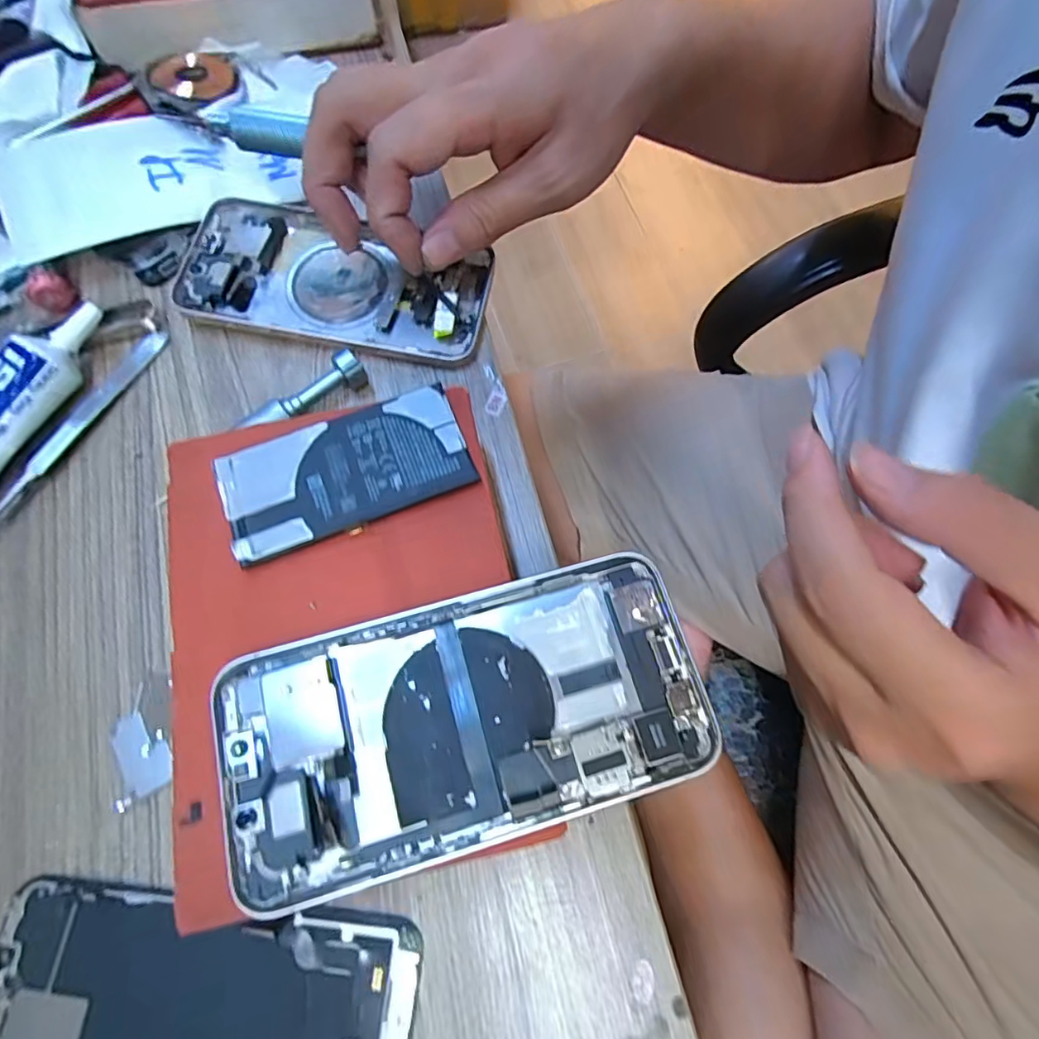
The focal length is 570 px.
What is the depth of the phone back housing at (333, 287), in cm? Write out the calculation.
Edges: (186, 253), (486, 310)
True span ≈ 14.8 cm
Apparent span = sqrt((486 - 186)^2 + (310 - 253)^2) = 305 px
Depth = focal length * true span / apparent span = 570 * 14.8 / 305 = 27.7 cm
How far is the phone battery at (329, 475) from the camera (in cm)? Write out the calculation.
Edges: (223, 515), (461, 429)
True span ≈ 9.1 cm
Apparent span = sqrt((461 - 223)^2 + (515 - 429)^2) = 253 px
Depth = focal length * true span / apparent span = 570 * 9.1 / 253 = 20.5 cm
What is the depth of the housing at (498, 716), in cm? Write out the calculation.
Edges: (222, 800), (688, 645)
True span ≈ 15.2 cm
Apparent span = sqrt((688 - 222)^2 + (800 - 645)^2) = 491 px
Depth = focal length * true span / apparent span = 570 * 15.2 / 491 = 17.6 cm
